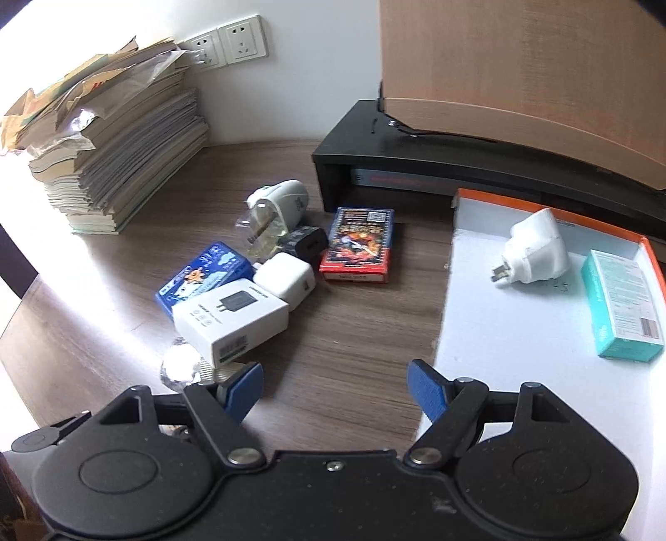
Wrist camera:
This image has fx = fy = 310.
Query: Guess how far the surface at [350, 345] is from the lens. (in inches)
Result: 9.4
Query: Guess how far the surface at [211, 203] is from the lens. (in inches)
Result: 16.0
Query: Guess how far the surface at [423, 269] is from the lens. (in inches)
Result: 10.9
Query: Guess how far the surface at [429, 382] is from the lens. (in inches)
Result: 4.1
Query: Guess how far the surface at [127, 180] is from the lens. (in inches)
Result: 15.5
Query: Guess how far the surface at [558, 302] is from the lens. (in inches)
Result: 8.9
